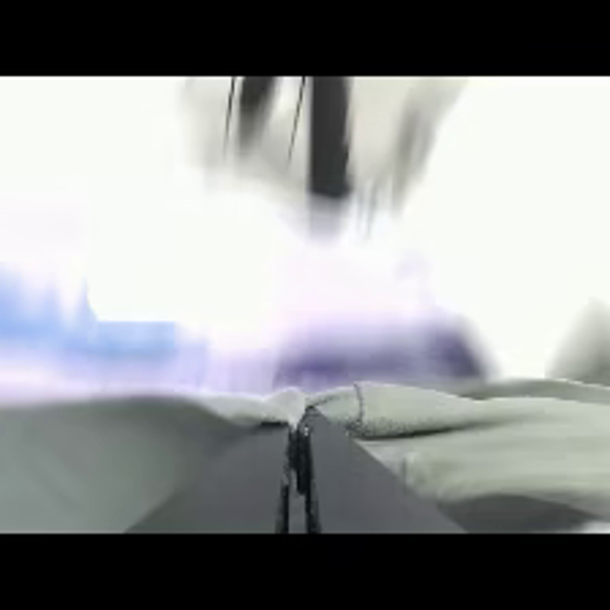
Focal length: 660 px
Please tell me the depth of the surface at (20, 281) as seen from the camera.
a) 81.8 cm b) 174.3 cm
a
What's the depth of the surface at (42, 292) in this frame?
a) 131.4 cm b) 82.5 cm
b
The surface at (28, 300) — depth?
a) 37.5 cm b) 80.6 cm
b
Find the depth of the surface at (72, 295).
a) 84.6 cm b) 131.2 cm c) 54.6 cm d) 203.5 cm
a
